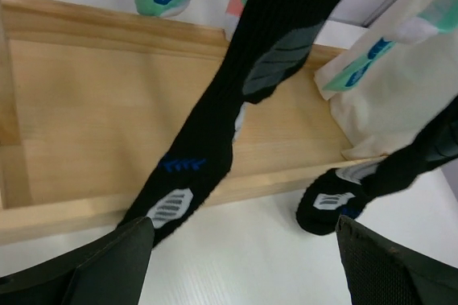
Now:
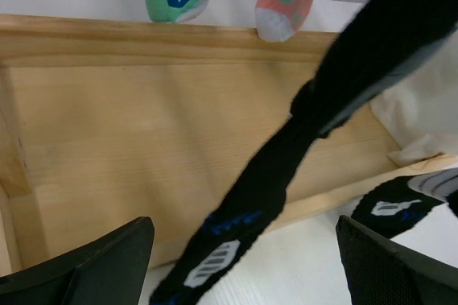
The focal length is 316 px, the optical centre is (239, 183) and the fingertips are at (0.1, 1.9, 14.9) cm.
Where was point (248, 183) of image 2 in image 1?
[190, 129]
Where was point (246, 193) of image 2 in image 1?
[190, 139]
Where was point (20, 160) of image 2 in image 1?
[16, 111]
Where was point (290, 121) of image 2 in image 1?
[220, 75]
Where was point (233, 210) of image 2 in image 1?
[181, 152]
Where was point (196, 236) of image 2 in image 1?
[153, 173]
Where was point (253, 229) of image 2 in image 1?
[203, 180]
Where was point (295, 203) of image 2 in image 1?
[245, 177]
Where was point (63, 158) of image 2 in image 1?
[51, 119]
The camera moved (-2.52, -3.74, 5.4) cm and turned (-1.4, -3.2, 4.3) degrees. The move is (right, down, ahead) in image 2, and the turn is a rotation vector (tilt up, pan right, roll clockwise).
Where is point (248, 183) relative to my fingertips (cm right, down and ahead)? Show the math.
Match in image 1: (190, 129)
Lens distortion: small
Corrected for the turn = (190, 129) rotated by (1.4, 3.2, -4.3) degrees = (204, 125)
Disparity in y = 125 − 183 = -58 px
Pixels from centre = 125 − 183 = -58 px
Depth = (focal length × move down − pixels from centre × move ahead) / disparity = (316 × (-3.74) − (-58) × 5.4) / (-58) = (-1181.84 − (-313.2)) / (-58) = -868.64 / (-58) = 15.0 cm
Right of the camera = (x − centre x) × depth / focal length = (248 − 239) × 15.0 / 316 = 0.4 cm
Down from the camera = (y − centre y) × depth / focal length = (183 − 183) × 15.0 / 316 = 0.0 cm
Offset = (right, down, depth) − fingertips = (0.4, 0.0, 15.0) − (0.1, 1.9, 14.9) = (0.3, -1.9, 0.1) cm
If I closed now, would that point be between the fingertips? maybe
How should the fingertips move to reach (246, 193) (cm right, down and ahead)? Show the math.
Match in image 1: (190, 139)
Lens distortion: small
Corrected for the turn = (190, 139) rotated by (1.4, 3.2, -4.3) degrees = (204, 135)
Disparity in y = 135 − 193 = -58 px
Pixels from centre = 135 − 183 = -48 px
Depth = (focal length × move down − pixels from centre × move ahead) / disparity = (316 × (-3.74) − (-48) × 5.4) / (-58) = (-1181.84 − (-259.2)) / (-58) = -922.64 / (-58) = 15.9 cm
Right of the camera = (x − centre x) × depth / focal length = (246 − 239) × 15.9 / 316 = 0.4 cm
Down from the camera = (y − centre y) × depth / focal length = (193 − 183) × 15.9 / 316 = 0.5 cm
Offset = (right, down, depth) − fingertips = (0.4, 0.5, 15.9) − (0.1, 1.9, 14.9) = (0.3, -1.4, 1.0) cm
If I closed now, would that point be between the fingertips? no
